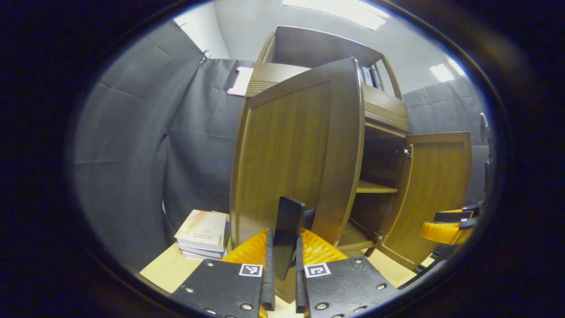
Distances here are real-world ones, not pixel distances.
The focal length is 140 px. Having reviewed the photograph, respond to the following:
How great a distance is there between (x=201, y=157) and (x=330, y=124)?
0.835 meters

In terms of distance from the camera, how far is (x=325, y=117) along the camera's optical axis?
0.152 m

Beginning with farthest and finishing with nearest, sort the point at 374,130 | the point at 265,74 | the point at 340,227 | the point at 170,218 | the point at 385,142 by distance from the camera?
the point at 170,218 → the point at 385,142 → the point at 374,130 → the point at 265,74 → the point at 340,227

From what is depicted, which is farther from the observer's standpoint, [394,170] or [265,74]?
[394,170]

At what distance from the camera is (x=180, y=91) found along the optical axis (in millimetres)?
659

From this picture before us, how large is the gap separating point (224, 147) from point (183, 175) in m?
0.337

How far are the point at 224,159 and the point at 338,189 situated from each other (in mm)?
799

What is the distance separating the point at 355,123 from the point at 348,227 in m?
0.721

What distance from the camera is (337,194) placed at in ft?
0.461

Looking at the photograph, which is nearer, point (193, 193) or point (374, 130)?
point (374, 130)

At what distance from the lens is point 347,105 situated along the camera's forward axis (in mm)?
128

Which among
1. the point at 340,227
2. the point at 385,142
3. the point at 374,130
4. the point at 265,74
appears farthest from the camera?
the point at 385,142

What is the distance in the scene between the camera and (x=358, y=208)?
660 millimetres

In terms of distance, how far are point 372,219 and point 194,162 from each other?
1038mm

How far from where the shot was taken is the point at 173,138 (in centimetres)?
68.8

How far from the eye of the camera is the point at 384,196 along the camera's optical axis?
0.469 metres

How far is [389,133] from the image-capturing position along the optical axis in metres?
0.386

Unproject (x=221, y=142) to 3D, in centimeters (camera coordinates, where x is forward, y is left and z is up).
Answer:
(82.3, 37.3, 13.5)

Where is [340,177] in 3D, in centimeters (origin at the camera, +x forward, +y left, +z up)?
(13.8, -6.3, -1.8)

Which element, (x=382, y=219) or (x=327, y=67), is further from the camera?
(x=382, y=219)

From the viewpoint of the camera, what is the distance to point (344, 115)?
0.432ft

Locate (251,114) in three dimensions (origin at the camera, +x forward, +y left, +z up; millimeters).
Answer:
(310, 70, 127)

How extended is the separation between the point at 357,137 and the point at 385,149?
1.789 feet
